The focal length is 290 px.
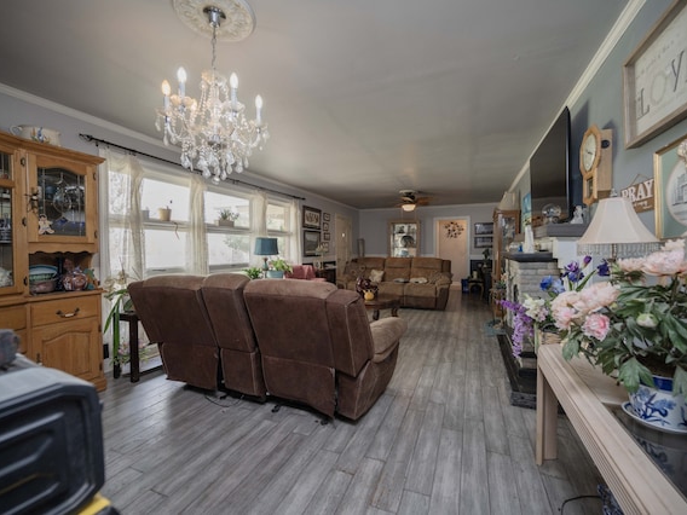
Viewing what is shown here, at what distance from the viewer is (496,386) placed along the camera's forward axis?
246 centimetres

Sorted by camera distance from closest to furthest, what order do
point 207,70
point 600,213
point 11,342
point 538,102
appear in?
point 11,342 < point 600,213 < point 207,70 < point 538,102

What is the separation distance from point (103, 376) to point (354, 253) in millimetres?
6890

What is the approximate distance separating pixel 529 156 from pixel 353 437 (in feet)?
13.0

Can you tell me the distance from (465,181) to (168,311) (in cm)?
511

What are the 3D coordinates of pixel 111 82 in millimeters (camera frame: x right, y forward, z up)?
(-1735, 2269, 1317)

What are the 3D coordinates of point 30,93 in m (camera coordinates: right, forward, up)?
(-2.54, 2.49, 1.34)

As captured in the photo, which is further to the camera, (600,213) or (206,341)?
(206,341)

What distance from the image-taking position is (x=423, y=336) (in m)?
3.95

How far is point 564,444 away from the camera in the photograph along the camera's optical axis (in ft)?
5.60

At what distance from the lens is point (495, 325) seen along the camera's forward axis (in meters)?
4.25

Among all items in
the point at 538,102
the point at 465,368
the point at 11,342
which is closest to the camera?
the point at 11,342

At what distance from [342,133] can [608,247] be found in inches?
98.5

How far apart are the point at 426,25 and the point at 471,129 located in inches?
65.3

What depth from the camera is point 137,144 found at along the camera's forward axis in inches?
131

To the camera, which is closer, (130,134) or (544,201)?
(544,201)

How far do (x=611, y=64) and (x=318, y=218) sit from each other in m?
5.66

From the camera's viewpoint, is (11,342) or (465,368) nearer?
(11,342)

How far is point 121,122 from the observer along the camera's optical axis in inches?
119

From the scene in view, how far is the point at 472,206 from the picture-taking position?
313 inches

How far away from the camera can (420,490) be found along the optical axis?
1428 millimetres

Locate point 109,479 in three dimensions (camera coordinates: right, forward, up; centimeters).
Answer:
(-121, 157, -115)

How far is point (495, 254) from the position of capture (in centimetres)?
523
